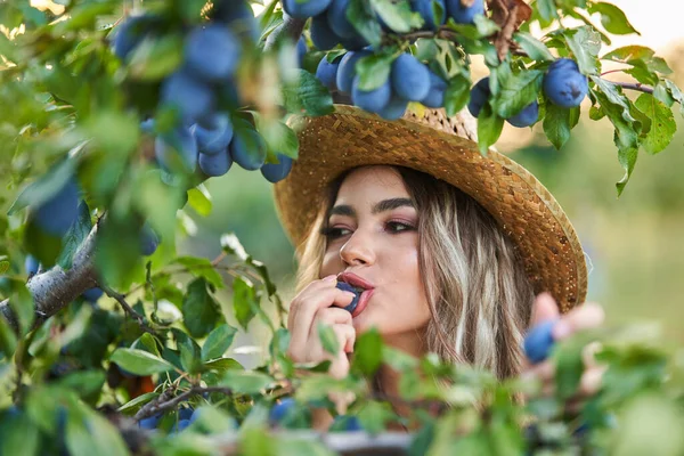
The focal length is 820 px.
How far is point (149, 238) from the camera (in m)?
1.027
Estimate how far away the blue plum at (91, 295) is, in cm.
128.4
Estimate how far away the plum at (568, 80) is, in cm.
84.4
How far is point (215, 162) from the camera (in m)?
0.903
